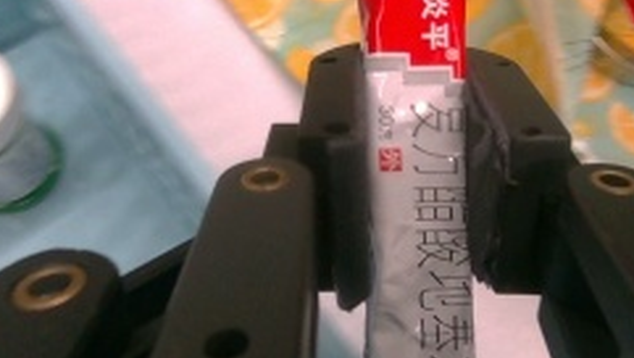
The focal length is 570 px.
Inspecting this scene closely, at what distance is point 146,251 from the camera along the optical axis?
0.22 m

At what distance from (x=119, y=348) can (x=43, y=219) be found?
0.571 feet

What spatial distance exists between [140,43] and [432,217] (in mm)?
201

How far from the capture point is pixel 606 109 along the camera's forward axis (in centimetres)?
25.1

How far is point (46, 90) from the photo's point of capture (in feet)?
0.80

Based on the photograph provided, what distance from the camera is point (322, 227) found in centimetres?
9.0

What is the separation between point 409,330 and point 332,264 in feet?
0.05

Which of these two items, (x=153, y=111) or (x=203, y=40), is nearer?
(x=153, y=111)

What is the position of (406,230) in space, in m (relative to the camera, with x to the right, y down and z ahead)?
(0.015, 0.008, 0.093)

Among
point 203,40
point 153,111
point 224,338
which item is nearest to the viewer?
point 224,338

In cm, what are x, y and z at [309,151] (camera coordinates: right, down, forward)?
(-0.1, -0.4, 8.8)

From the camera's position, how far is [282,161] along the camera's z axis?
0.09 meters

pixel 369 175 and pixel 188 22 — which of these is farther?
pixel 188 22

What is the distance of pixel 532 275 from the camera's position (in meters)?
0.09

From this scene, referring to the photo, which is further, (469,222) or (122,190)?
(122,190)

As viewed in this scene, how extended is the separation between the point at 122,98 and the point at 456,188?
11.1 cm

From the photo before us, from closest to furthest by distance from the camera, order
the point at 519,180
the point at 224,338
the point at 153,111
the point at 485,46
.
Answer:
the point at 224,338
the point at 519,180
the point at 153,111
the point at 485,46

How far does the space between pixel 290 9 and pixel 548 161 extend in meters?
0.20

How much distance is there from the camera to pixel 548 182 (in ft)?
0.27

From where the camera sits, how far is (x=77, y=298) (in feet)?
0.21

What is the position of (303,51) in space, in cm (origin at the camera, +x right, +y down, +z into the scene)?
(-0.5, -5.6, 25.2)

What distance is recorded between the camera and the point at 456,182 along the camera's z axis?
9.4cm

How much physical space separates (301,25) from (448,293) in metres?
0.19
